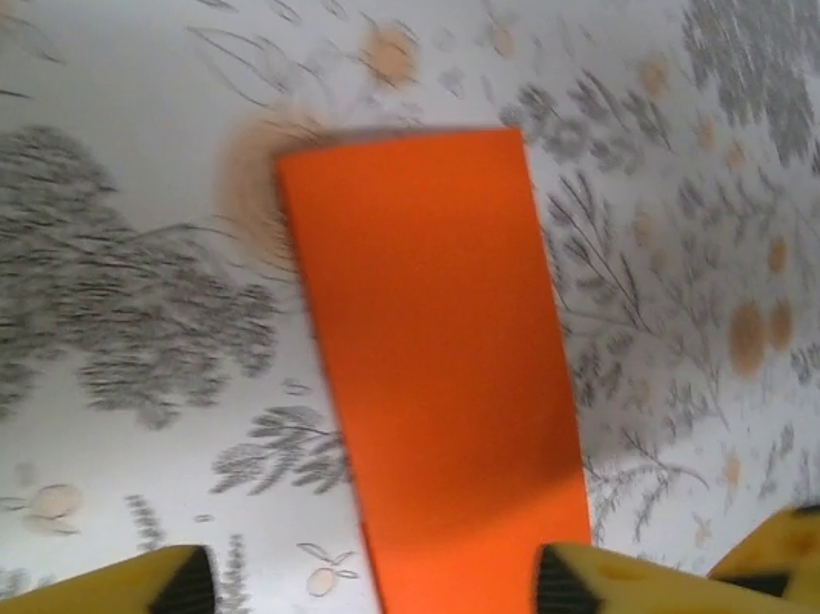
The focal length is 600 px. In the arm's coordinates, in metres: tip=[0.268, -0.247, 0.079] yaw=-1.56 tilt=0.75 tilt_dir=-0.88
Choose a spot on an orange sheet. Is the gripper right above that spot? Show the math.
Orange sheet: pixel (421, 252)
Going straight down, the gripper lands at: (218, 492)
Offset right in the image ≈ 0.065 m
Offset up in the image ≈ 0.062 m
Image right, in the arm's axes = (cos(yaw), sin(yaw)) = (cos(-1.56), sin(-1.56)) = (0.011, -1.000)
Image up, in the arm's axes = (-sin(yaw), cos(yaw)) = (1.000, 0.011)
Move = offset right × image right + offset up × image up = 0.065 × (0.011, -1.000) + 0.062 × (1.000, 0.011) = (0.063, -0.064) m
Goal = tip + move = (0.268, -0.247) + (0.063, -0.064) = (0.331, -0.311) m
Distance to move = √(0.063² + (-0.064)²) = 0.090 m
Lined up (within 0.02 m)? 0.090 ≥ 0.02, so no
